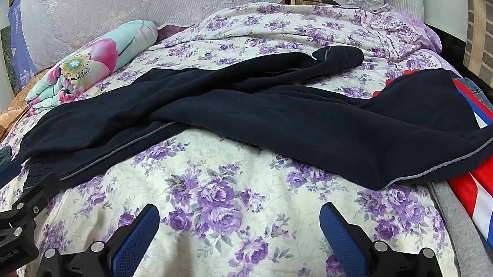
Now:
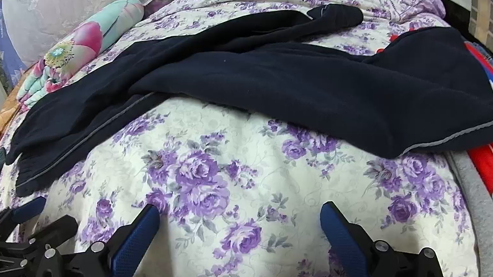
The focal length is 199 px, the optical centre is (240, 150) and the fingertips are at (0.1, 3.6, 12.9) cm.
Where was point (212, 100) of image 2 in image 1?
[229, 135]
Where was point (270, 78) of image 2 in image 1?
[280, 120]
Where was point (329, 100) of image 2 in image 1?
[328, 141]
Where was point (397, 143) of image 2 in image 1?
[383, 176]
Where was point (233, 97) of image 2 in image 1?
[248, 135]
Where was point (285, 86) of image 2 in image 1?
[292, 128]
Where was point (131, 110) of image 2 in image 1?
[153, 136]
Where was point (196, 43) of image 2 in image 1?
[214, 80]
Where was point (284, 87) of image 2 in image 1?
[291, 129]
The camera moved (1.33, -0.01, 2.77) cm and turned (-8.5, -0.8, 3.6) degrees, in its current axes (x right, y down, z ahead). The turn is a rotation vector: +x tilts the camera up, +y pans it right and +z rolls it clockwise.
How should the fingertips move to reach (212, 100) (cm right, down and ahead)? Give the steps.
Match in image 1: (229, 135)
Lens distortion: small
With the camera's turn undone = (229, 135) rotated by (8.5, 0.8, -3.6) degrees = (230, 105)
Shift in x = 230 - 212 = 18 px
Pixels from centre = 230 - 240 = -10 px
Depth = (focal length * move right - pixels from centre * move ahead) / shift = (199 * 1.33 - (-10) * 2.77) / 18 = (264.67 - (-27.7)) / 18 = 292.37 / 18 = 16.2 cm
Right of the camera = (x - centre x) * depth / focal length = (212 - 240) * 16.2 / 199 = -2.3 cm
Down from the camera = (y - centre y) * depth / focal length = (100 - 150) * 16.2 / 199 = -4.1 cm
From the fingertips = (right, down, depth) - fingertips = (-2.3, -4.1, 16.2) - (0.1, 3.6, 12.9) = (-2.4, -7.7, 3.3) cm
Would the fingertips close on that exact spot? no
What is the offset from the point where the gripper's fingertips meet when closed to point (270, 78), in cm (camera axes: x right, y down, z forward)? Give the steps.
Match in image 1: (280, 120)
Lens distortion: too large to triangulate
Depth by eye: about 15.0 cm
Right of the camera: about 2.4 cm
Down from the camera: about -5.8 cm
From the fingertips = (right, down, depth) - fingertips = (2.4, -5.8, 15.0) - (0.1, 3.6, 12.9) = (2.3, -9.4, 2.1) cm
Would the fingertips close on that exact spot? no
